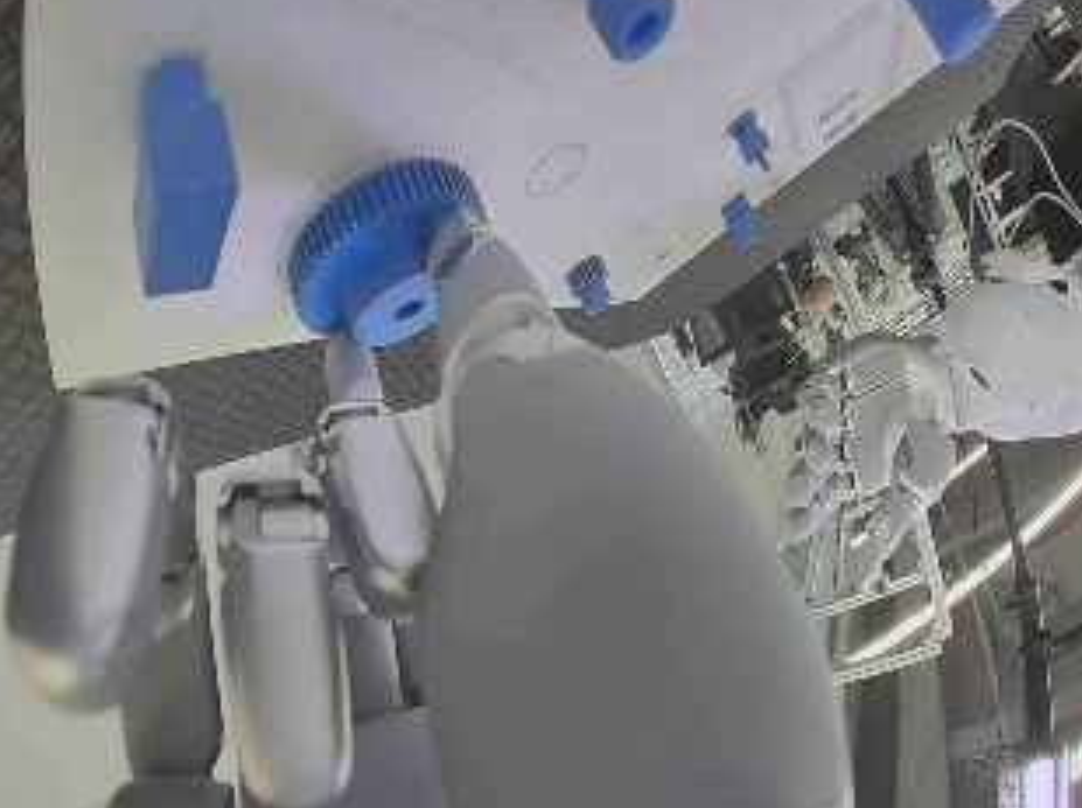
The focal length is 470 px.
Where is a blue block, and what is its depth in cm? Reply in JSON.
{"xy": [187, 173], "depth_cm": 5.6}
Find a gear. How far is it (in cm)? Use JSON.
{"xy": [386, 253], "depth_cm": 12.4}
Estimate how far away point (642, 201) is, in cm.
21.2
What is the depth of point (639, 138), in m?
0.159
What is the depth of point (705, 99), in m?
0.152
